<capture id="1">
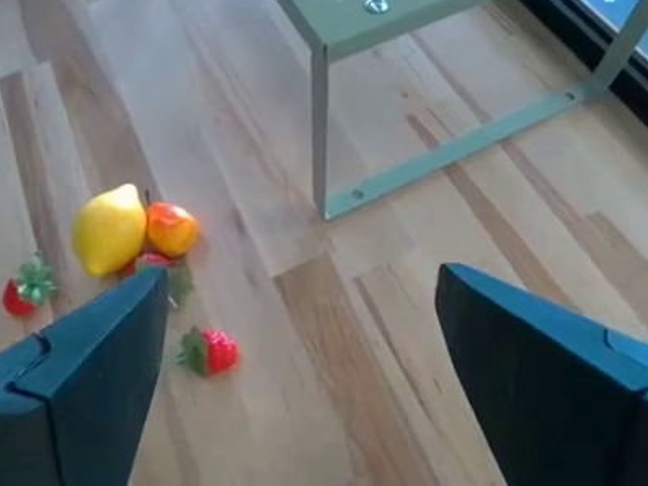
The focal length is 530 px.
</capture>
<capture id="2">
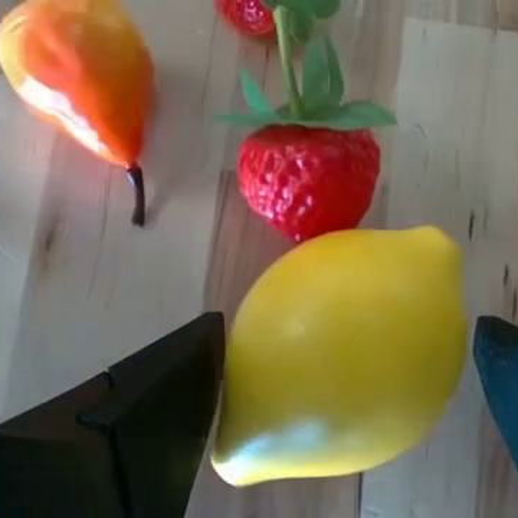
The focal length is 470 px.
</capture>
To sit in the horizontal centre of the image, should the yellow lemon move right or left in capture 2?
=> Left.
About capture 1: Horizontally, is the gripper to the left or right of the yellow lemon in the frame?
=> Right.
